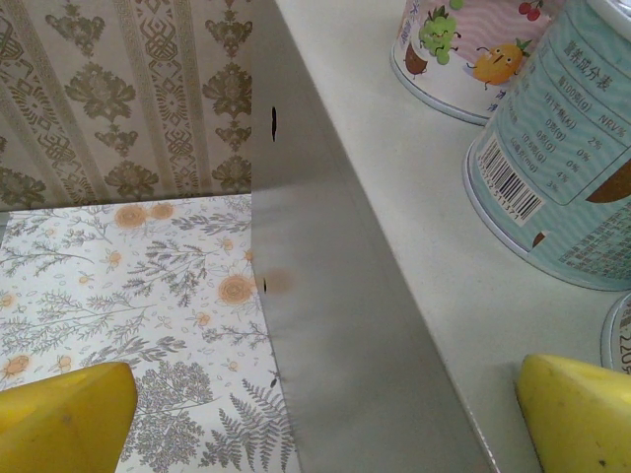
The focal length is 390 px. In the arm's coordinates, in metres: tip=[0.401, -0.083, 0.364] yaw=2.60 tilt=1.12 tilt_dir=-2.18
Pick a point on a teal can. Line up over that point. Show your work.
Teal can: pixel (548, 163)
Spot straight below the gripper: below the image
Gap right in the image ≈ 0.055 m
Gap up in the image ≈ 0.047 m
Image right, in the arm's axes = (cos(yaw), sin(yaw)) = (cos(2.60), sin(2.60)) = (-0.857, 0.516)
Image up, in the arm's axes = (-sin(yaw), cos(yaw)) = (-0.516, -0.857)
Move = gap right × image right + gap up × image up = 0.055 × (-0.857, 0.516) + 0.047 × (-0.516, -0.857) = (-0.071, -0.012) m
Goal = tip + move = (0.401, -0.083) + (-0.071, -0.012) = (0.330, -0.095) m
Distance to move = √((-0.071)² + (-0.012)²) = 0.072 m
Already lined up (within 0.02 m)? 0.072 ≥ 0.02, so no
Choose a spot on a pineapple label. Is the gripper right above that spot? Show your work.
Pineapple label: pixel (460, 51)
Spot straight below the gripper: below the image
Gap right in the image ≈ 0.045 m
Gap up in the image ≈ 0.107 m
Image right, in the arm's axes = (cos(yaw), sin(yaw)) = (cos(2.60), sin(2.60)) = (-0.857, 0.516)
Image up, in the arm's axes = (-sin(yaw), cos(yaw)) = (-0.516, -0.857)
Move = gap right × image right + gap up × image up = 0.045 × (-0.857, 0.516) + 0.107 × (-0.516, -0.857) = (-0.094, -0.068) m
Goal = tip + move = (0.401, -0.083) + (-0.094, -0.068) = (0.307, -0.151) m
Distance to move = √((-0.094)² + (-0.068)²) = 0.116 m
Lined up (within 0.02 m)? 0.116 ≥ 0.02, so no
